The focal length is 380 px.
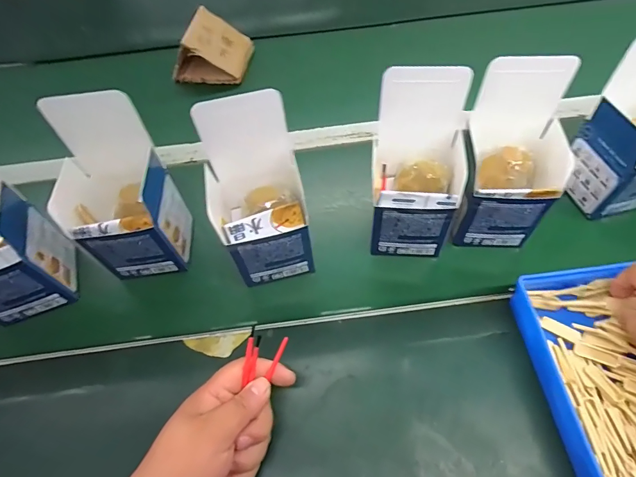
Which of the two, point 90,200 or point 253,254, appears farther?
point 90,200

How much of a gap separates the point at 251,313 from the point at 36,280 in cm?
21.5

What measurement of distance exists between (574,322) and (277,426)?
30.6cm

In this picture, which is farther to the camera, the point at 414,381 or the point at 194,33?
the point at 194,33

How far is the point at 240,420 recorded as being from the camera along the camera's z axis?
0.975 feet

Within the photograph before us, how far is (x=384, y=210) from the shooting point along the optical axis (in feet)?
1.256

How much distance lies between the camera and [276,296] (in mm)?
434

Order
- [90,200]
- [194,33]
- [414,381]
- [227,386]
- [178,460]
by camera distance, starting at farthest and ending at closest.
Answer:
[194,33] → [90,200] → [414,381] → [227,386] → [178,460]

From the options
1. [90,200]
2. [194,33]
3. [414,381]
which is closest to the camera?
[414,381]

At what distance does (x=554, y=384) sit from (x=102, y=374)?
1.384ft

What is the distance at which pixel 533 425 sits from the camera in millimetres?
337

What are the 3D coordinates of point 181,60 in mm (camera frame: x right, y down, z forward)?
(-221, -290, 624)

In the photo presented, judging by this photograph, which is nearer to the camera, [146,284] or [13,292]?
[13,292]

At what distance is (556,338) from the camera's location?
364 millimetres

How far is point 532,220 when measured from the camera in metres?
0.391

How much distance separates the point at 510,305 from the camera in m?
0.396

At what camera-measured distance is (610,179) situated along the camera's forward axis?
0.413 meters

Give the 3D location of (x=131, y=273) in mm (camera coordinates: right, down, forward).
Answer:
(-214, 40, 442)

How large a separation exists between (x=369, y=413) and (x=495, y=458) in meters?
0.113

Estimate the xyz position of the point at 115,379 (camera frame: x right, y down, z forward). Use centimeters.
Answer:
(-20.3, 14.1, 38.5)

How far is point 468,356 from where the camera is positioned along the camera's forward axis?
0.369 metres

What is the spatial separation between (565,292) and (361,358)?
0.219m

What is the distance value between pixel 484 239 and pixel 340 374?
8.78 inches
